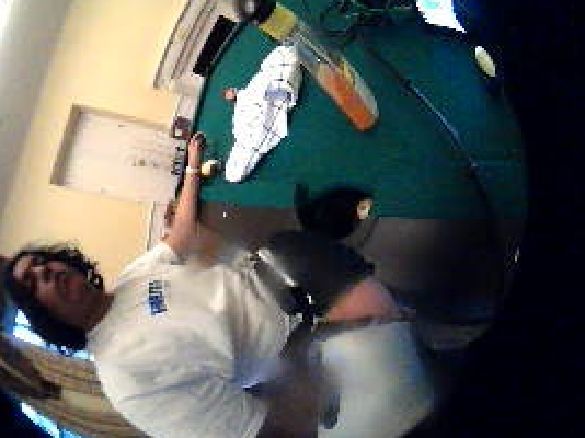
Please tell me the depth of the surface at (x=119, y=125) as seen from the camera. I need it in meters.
1.519 m
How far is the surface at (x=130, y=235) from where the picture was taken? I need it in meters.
1.791 m
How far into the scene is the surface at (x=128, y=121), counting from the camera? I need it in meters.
1.607 m
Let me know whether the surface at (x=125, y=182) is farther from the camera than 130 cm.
yes
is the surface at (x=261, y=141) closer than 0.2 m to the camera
no
